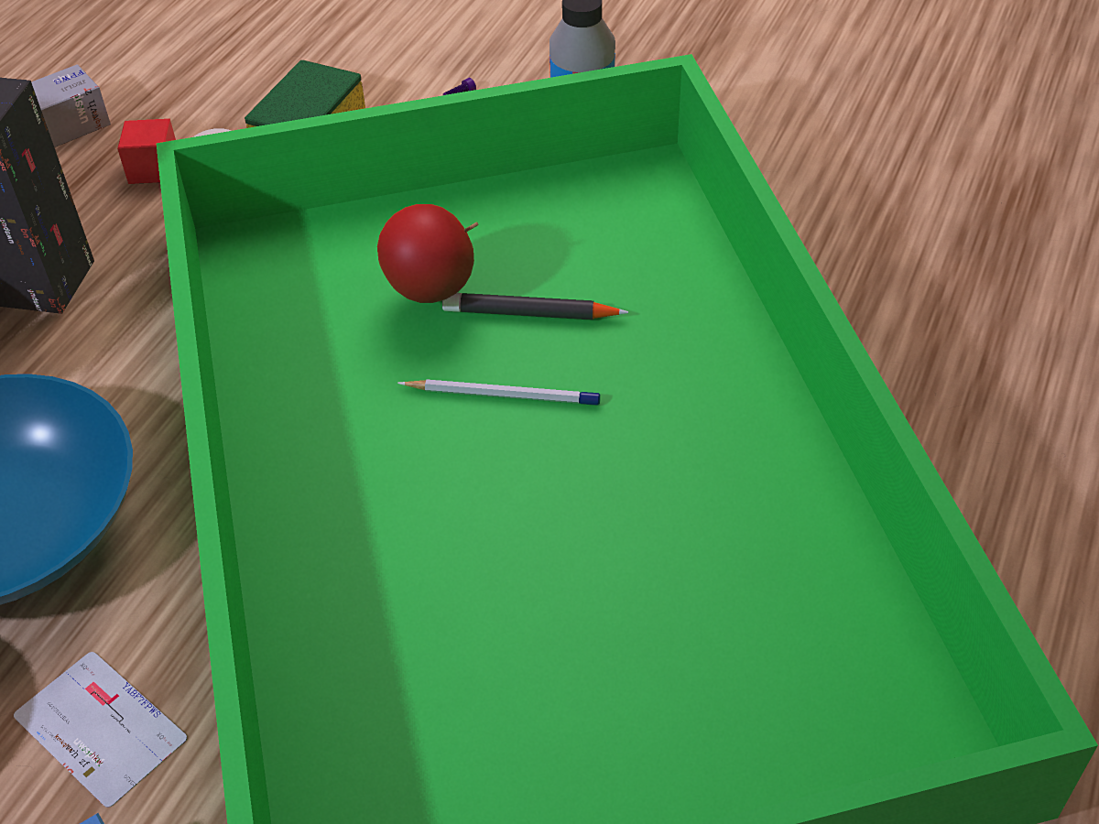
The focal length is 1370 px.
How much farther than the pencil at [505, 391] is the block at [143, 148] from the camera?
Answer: 14.7 cm.
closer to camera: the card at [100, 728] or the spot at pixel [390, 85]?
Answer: The card at [100, 728].
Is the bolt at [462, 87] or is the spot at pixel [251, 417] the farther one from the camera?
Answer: The bolt at [462, 87].
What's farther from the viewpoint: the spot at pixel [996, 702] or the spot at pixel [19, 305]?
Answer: The spot at pixel [19, 305].
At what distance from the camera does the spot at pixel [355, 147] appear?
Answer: 100.8 cm.
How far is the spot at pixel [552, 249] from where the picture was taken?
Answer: 99.9 cm.
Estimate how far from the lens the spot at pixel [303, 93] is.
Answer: 108.1 cm.
